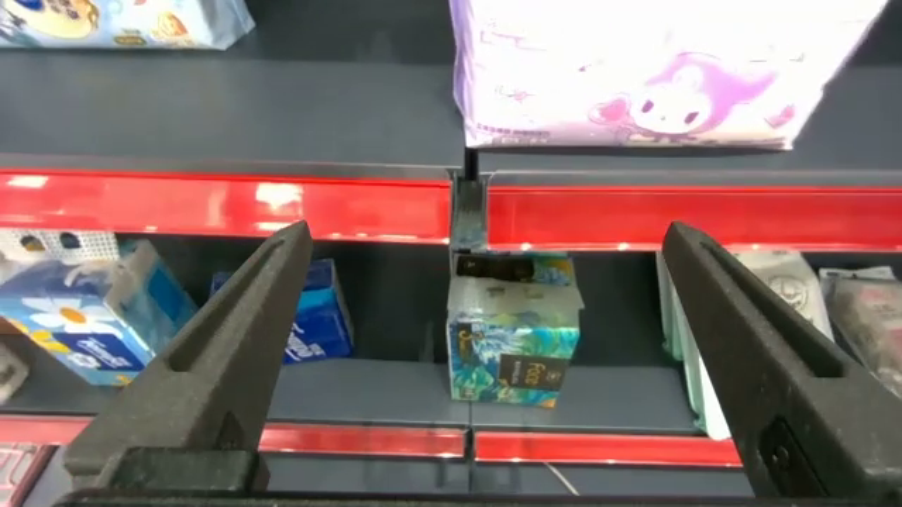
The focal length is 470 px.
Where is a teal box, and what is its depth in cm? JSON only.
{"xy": [516, 345], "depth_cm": 48.6}
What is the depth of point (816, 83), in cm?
24.6
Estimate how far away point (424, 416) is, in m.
0.602
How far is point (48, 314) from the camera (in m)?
0.513
